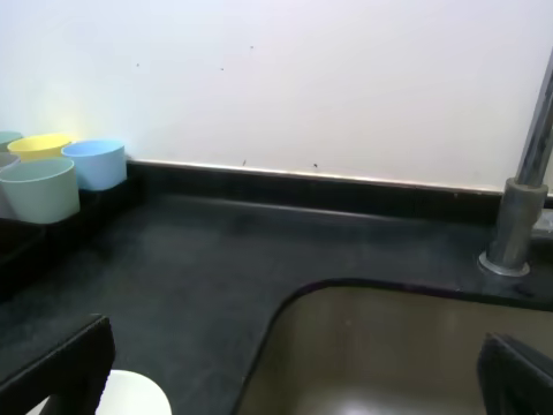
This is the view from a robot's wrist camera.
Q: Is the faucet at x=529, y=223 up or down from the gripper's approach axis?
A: down
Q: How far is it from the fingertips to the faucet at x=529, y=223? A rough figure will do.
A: 35cm
